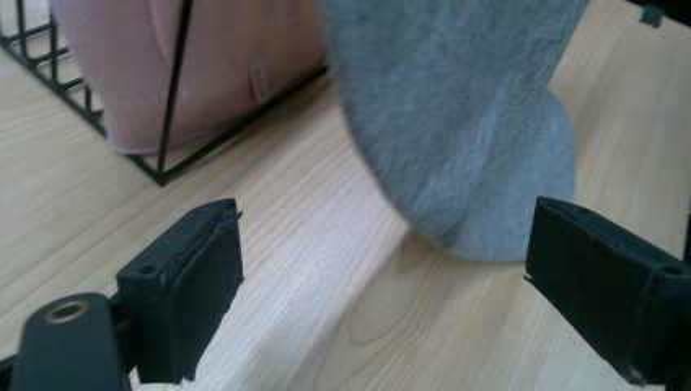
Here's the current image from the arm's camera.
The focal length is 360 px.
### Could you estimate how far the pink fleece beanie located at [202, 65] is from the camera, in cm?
It's 17.4 centimeters away.

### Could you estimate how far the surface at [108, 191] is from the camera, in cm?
It's 18.1 centimeters away.

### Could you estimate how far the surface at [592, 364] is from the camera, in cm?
It's 16.6 centimeters away.

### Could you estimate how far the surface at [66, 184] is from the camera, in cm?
It's 18.0 centimeters away.

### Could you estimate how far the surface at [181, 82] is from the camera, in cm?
It's 17.1 centimeters away.

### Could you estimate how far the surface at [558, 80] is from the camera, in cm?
It's 29.3 centimeters away.

